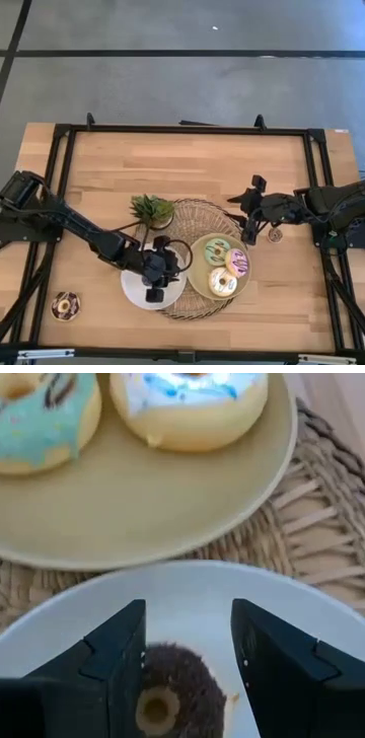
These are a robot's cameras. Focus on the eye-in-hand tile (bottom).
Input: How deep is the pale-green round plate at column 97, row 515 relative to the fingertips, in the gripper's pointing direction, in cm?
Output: 6.0
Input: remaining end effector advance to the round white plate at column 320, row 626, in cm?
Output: 1.4
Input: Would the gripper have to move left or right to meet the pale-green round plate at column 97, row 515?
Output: left
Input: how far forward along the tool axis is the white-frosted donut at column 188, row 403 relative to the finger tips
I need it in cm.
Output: 6.9
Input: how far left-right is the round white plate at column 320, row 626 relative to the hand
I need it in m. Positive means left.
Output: -0.052
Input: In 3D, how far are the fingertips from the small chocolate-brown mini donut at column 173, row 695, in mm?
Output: 27
